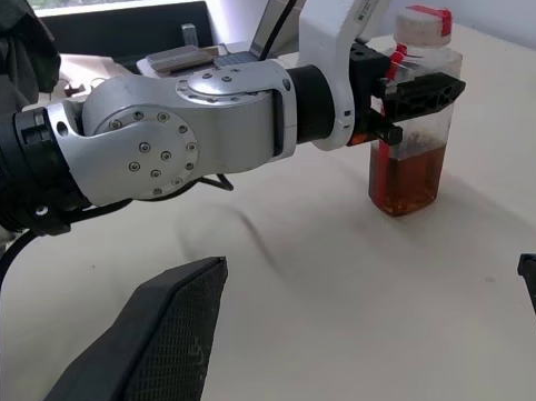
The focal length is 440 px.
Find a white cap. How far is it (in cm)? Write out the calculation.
Pixel: (420, 26)
Opposite edges: (396, 23), (450, 30)
Span in pixels = sqrt((450 - 396)^2 + (30 - 23)^2) = 54 px
True span: about 3.9 cm
Depth = focal length * true span / span in pixels = 440 * 3.9 / 54 = 31.8 cm
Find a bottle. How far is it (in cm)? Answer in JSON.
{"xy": [406, 170], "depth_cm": 35.8}
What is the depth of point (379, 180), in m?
0.374
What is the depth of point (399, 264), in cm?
33.7
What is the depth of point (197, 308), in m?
0.083
